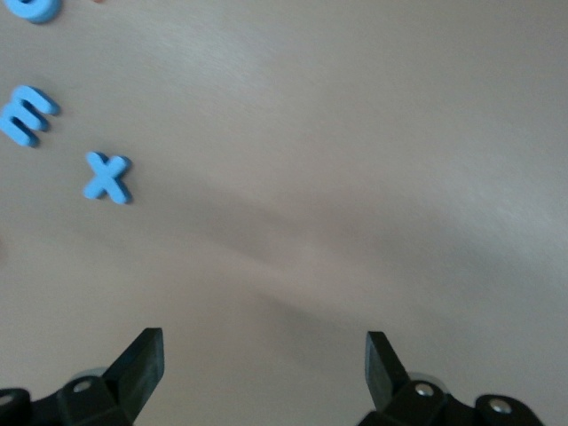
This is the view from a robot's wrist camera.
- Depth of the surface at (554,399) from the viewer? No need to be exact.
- approx. 250mm
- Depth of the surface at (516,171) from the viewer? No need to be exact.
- approx. 217mm
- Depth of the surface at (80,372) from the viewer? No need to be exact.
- approx. 271mm
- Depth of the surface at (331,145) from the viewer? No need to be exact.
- approx. 221mm
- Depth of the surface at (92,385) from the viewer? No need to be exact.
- approx. 104mm
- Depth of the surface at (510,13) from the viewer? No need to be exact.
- approx. 198mm
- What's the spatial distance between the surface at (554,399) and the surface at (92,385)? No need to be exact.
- approx. 305mm
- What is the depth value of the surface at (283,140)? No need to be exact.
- approx. 222mm
